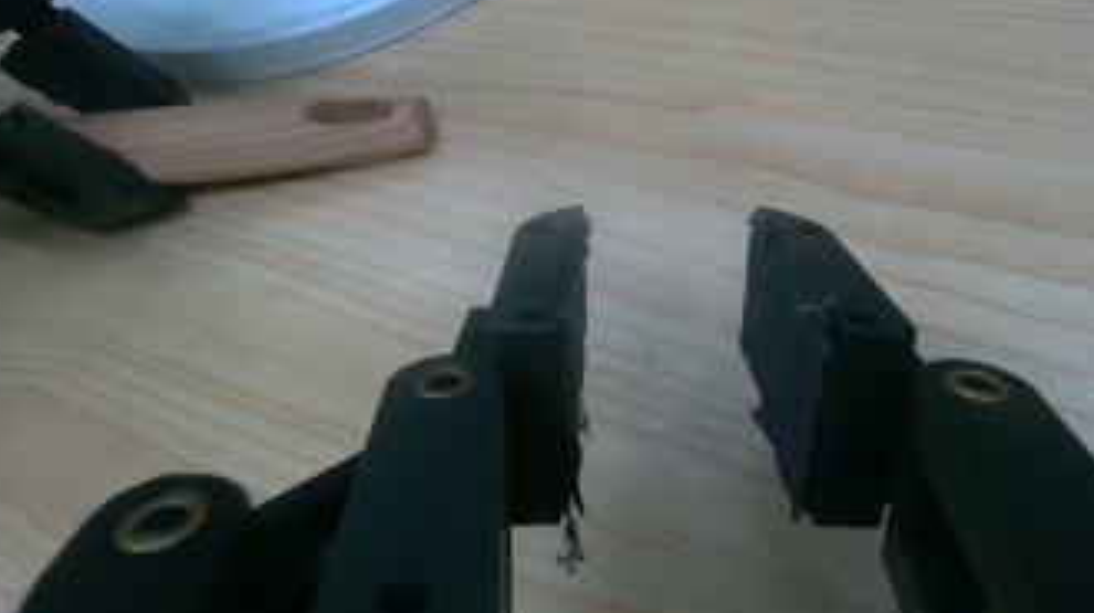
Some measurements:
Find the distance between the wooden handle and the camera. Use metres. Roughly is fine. 0.18 metres.
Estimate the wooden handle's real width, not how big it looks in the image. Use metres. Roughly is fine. 0.02 metres.
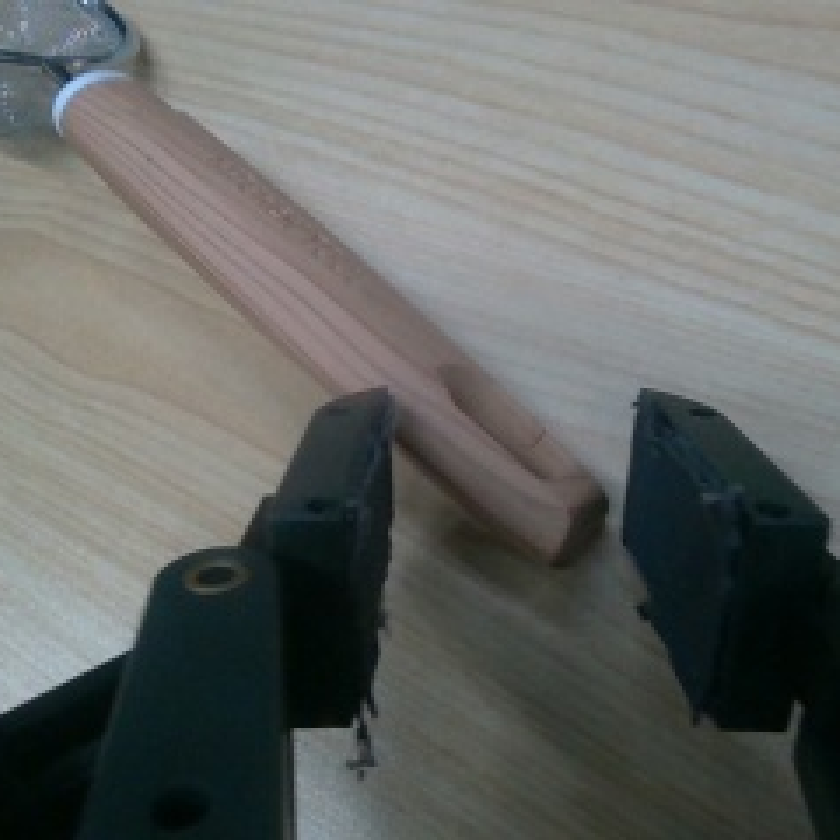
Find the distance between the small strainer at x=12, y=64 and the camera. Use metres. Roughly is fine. 0.16 metres.
